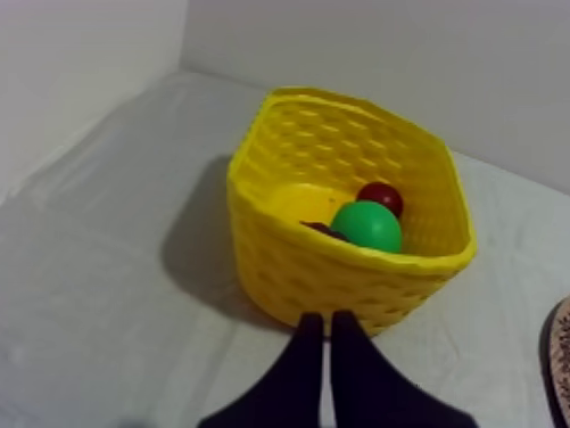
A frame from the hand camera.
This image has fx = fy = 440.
Q1. Which has the lower depth value, point x=221, y=369 or point x=349, y=187? Answer in a sentence.
A1. Looking at point x=221, y=369 and point x=349, y=187, what sits nearer the lens is point x=221, y=369.

Q2. Point x=566, y=224 is how far from the green fruit at pixel x=369, y=225? Give it in centimetres. Answer in a sentence.
A2. The real-world distance between the green fruit at pixel x=369, y=225 and point x=566, y=224 is approximately 27.6 centimeters.

Q3. Along the viewing direction, how far away is the green fruit at pixel x=369, y=225? Give it in centimetres. Answer in a sentence.
A3. From the lens, the green fruit at pixel x=369, y=225 is about 33.6 centimeters away.

Q4. Give the depth of point x=330, y=81 relative to the camera. Give it in centimetres. Answer in a sentence.
A4. The estimated depth of point x=330, y=81 from the camera is 59.4 centimeters.

Q5. In this picture, how far from the camera is point x=566, y=224? Give it in centimetres. Answer in a sentence.
A5. Looking through the camera, point x=566, y=224 is about 43.4 centimeters away.

Q6. camera to point x=537, y=330 distance pls
Give it in centimetres. Answer in a sentence.
A6. The z-distance from the camera to point x=537, y=330 is 31.1 centimeters.

Q7. How far off is point x=221, y=369 from point x=7, y=393? Give it in centimetres. Answer in a sentence.
A7. Taking depth into account, point x=7, y=393 and point x=221, y=369 are 14.3 centimeters apart.

